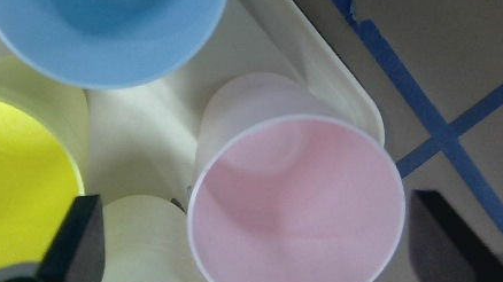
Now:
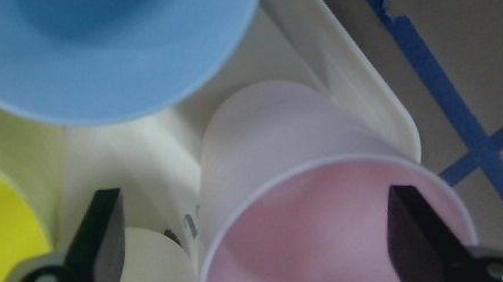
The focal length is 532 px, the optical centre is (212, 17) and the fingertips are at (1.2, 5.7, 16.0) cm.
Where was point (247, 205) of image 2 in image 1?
[227, 160]
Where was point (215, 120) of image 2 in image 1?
[210, 106]
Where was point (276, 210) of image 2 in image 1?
[255, 171]
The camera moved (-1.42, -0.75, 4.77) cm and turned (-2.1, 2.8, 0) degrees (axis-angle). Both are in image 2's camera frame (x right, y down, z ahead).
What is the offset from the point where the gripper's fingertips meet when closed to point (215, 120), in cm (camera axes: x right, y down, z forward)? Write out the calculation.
In image 1: (210, 106)
Lens distortion: small
Without the rotation = (210, 106) rotated by (2.1, -2.8, 0) degrees = (184, 86)
Disparity in y = 86 − 120 = -34 px
Pixels from centre = 86 − 17 = 69 px
Depth = (focal length × move down − pixels from centre × move ahead) / disparity = (532 × (-0.75) − 69 × 4.77) / (-34) = (-399 − 329.13) / (-34) = -728.13 / (-34) = 21.4 cm
Right of the camera = (x − centre x) × depth / focal length = (215 − 212) × 21.4 / 532 = 0.1 cm
Down from the camera = (y − centre y) × depth / focal length = (120 − 17) × 21.4 / 532 = 4.1 cm
From the fingertips = (right, down, depth) − fingertips = (0.1, 4.1, 21.4) − (1.2, 5.7, 16.0) = (-1.1, -1.6, 5.4) cm
Between the fingers? no
